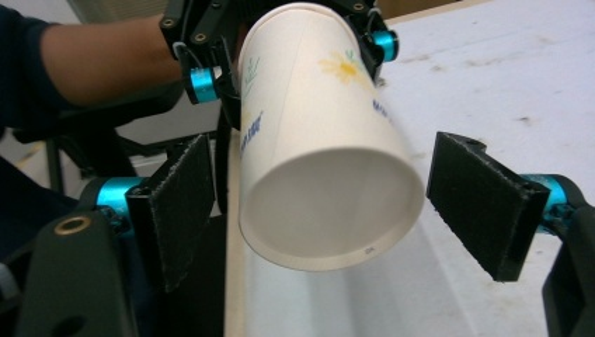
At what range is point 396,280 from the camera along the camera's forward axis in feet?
0.61

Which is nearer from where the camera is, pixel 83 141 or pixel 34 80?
pixel 34 80

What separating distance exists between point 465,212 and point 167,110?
0.38 m

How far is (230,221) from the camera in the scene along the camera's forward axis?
25.3cm

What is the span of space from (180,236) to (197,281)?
282 millimetres

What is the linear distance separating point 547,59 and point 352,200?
38.6cm

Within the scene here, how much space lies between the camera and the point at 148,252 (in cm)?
6.8

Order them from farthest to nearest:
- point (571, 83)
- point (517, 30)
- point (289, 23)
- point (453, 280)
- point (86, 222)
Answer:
point (517, 30)
point (571, 83)
point (453, 280)
point (289, 23)
point (86, 222)

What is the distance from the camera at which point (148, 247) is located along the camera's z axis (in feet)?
0.22

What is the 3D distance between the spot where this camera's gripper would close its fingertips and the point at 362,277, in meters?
0.10

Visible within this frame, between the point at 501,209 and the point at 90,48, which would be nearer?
the point at 501,209

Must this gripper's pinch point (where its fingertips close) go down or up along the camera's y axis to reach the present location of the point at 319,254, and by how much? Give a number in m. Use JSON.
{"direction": "down", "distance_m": 0.019}

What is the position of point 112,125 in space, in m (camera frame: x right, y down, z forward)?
(-0.240, -0.055, 0.395)

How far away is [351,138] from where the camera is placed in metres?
0.07

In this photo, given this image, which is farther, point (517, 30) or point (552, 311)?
point (517, 30)

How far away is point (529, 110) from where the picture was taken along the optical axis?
27.6cm

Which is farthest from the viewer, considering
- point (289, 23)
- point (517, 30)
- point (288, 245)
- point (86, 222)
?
point (517, 30)

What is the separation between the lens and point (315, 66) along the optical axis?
9.1 cm

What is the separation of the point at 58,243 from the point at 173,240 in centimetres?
2.2

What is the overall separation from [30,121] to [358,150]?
41.1 cm

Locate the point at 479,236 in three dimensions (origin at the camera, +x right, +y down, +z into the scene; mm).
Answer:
(47, 18, 78)

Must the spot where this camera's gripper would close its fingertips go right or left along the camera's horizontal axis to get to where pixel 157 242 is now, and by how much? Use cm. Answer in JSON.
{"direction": "left", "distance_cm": 4.0}

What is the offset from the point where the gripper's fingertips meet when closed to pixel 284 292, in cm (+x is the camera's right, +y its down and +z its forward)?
(-1.7, 7.3, 8.1)

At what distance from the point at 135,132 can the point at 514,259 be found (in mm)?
1809

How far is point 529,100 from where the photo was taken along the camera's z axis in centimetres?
28.6

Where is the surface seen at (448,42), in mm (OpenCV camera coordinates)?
(203, -169, 408)

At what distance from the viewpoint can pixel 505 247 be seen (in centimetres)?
7.0
